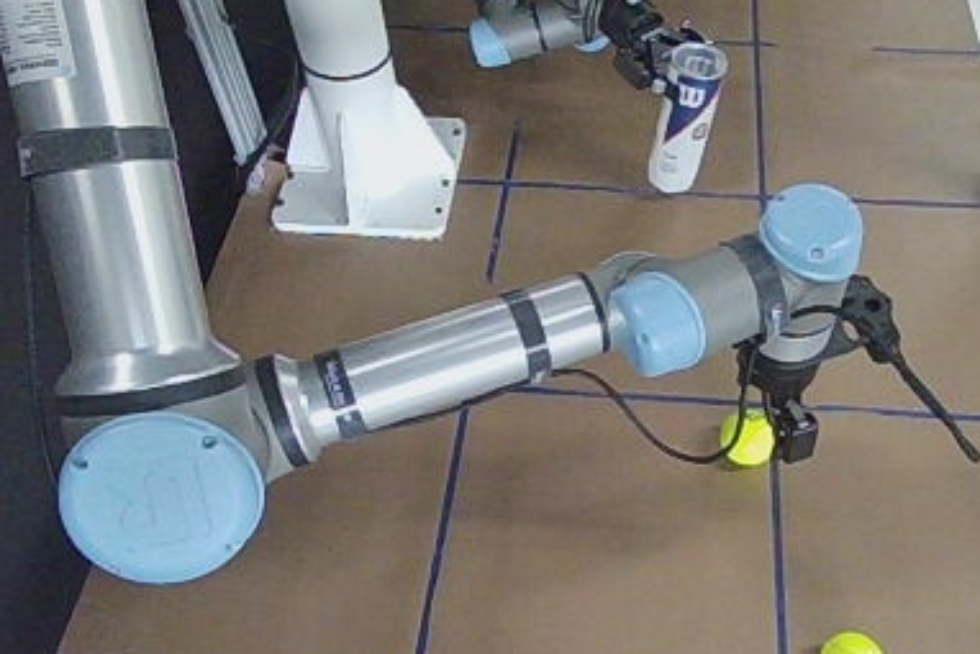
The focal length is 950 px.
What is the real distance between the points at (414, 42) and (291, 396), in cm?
115.9
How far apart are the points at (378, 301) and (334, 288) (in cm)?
6.9
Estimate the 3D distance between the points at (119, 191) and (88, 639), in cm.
67.1
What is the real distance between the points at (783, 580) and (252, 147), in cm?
99.9
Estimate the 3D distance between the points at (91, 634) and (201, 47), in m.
0.78
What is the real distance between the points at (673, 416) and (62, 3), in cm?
82.9
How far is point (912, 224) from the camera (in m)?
1.43
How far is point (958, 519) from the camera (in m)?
1.14
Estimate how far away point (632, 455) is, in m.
1.19
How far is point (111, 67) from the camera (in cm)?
55.9
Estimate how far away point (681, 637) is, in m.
1.05
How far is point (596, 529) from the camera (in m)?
1.13
